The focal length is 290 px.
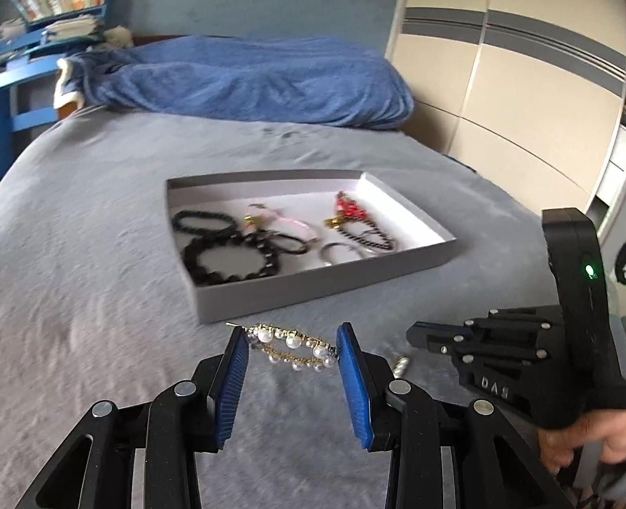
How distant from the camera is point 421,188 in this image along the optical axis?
1.887ft

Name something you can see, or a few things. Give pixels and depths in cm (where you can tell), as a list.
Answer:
- pink band (289, 223)
- pearl-and-gold bracelet (294, 347)
- rumpled blue blanket (246, 75): 86.4 cm
- chunky black bead bracelet (230, 260)
- clip (401, 366): 19.1 cm
- grey bed (84, 328): 15.5 cm

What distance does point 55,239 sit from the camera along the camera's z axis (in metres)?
0.211

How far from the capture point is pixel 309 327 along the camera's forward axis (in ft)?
0.694

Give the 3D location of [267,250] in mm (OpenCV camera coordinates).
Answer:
(-41, -3, 260)

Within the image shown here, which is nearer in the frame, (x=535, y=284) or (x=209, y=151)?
(x=535, y=284)

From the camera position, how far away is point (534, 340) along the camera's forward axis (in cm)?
14.4

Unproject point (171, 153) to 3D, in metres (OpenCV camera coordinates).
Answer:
(-0.259, -0.190, 0.463)

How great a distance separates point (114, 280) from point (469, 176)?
0.945m

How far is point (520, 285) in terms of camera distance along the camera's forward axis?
1.111ft

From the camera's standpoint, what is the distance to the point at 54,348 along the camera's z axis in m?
0.131

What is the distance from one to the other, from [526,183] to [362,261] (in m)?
1.383

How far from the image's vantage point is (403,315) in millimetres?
243

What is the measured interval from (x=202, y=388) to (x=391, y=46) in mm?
2413

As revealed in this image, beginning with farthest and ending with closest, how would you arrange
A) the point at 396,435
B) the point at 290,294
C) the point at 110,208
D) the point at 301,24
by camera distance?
the point at 301,24
the point at 110,208
the point at 290,294
the point at 396,435

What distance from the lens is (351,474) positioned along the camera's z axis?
0.408ft

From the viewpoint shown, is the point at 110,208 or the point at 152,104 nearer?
the point at 110,208

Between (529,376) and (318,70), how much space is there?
46.87 inches
